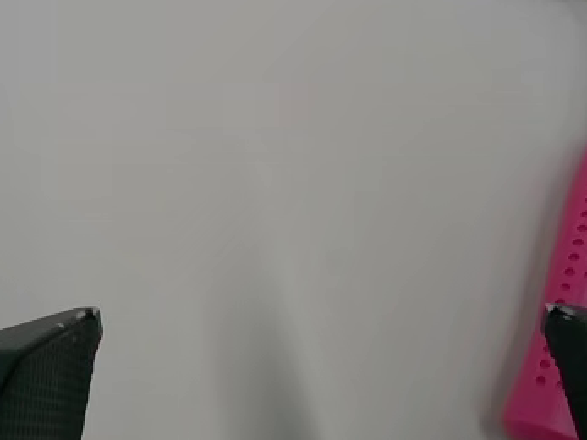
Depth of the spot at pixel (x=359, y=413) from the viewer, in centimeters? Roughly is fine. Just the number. 18
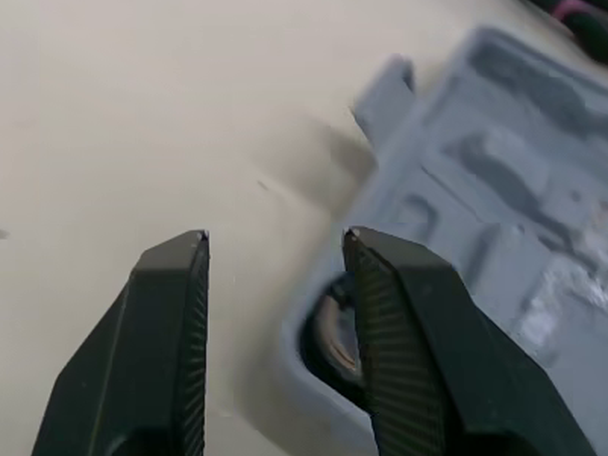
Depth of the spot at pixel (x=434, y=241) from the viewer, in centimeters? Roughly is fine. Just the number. 20
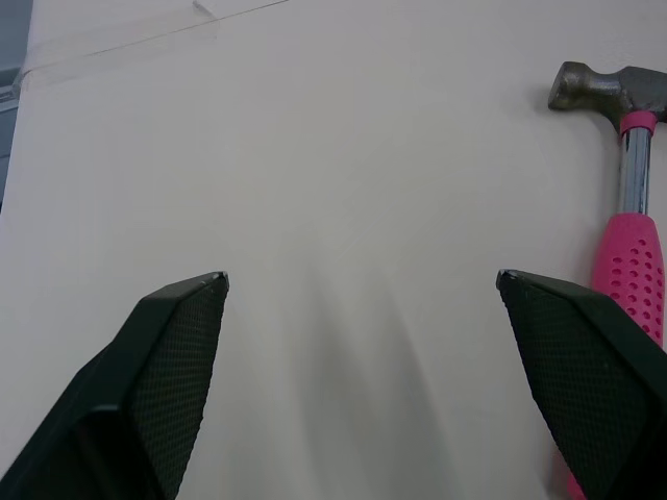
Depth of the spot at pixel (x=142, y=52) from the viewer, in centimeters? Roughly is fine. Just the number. 26
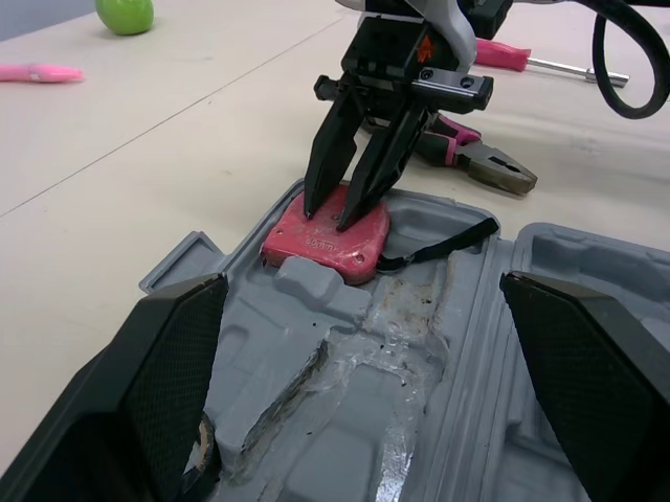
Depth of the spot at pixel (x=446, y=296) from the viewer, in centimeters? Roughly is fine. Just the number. 19
